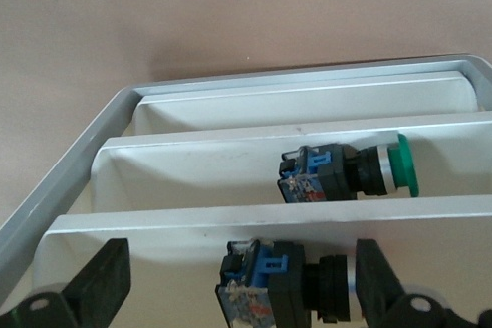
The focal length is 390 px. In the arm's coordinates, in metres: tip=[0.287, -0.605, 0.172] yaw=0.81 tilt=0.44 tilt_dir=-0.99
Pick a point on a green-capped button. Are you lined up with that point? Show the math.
Green-capped button: pixel (383, 169)
Where the gripper would land: (250, 228)
Offset right in the image ≈ 0.068 m
Offset up in the image ≈ 0.004 m
Image right, in the arm's axes = (cos(yaw), sin(yaw)) = (cos(0.81), sin(0.81)) = (0.689, 0.724)
Image up, in the arm's axes = (-sin(yaw), cos(yaw)) = (-0.724, 0.689)
Move = offset right × image right + offset up × image up = 0.068 × (0.689, 0.724) + 0.004 × (-0.724, 0.689) = (0.044, 0.052) m
New position = tip + move = (0.287, -0.605) + (0.044, 0.052) = (0.331, -0.553) m
Distance to move = √(0.044² + 0.052²) = 0.068 m
Lined up (within 0.02 m)? 0.068 ≥ 0.02, so no
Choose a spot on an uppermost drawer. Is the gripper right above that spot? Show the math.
Uppermost drawer: pixel (310, 103)
Where the gripper would land: (250, 228)
Offset right in the image ≈ 0.028 m
Offset up in the image ≈ -0.003 m
Image right, in the arm's axes = (cos(yaw), sin(yaw)) = (cos(0.81), sin(0.81)) = (0.689, 0.724)
Image up, in the arm's axes = (-sin(yaw), cos(yaw)) = (-0.724, 0.689)
Move = offset right × image right + offset up × image up = 0.028 × (0.689, 0.724) + (-0.003) × (-0.724, 0.689) = (0.021, 0.018) m
New position = tip + move = (0.287, -0.605) + (0.021, 0.018) = (0.308, -0.587) m
Distance to move = √(0.021² + 0.018²) = 0.028 m
Lined up (within 0.02 m)? 0.028 ≥ 0.02, so no
